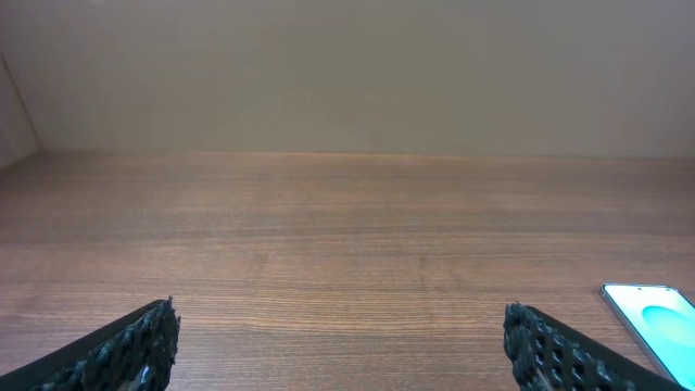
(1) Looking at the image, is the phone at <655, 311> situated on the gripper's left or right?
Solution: Right
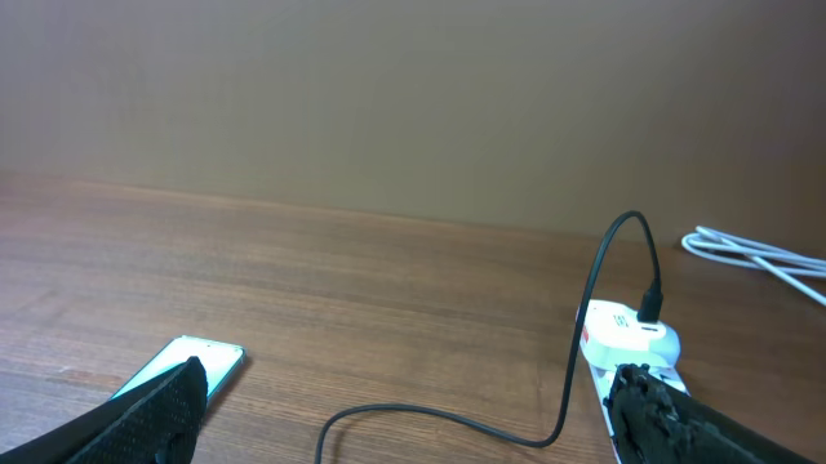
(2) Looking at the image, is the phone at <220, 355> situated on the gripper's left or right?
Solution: Left
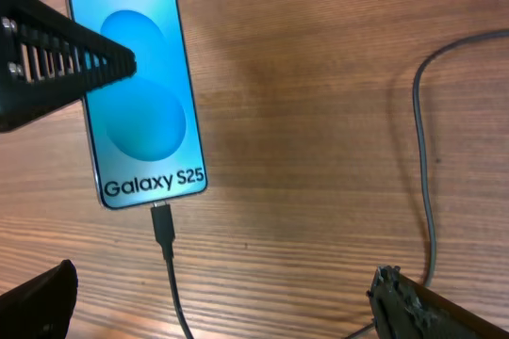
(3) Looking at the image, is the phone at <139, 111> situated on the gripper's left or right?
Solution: Left
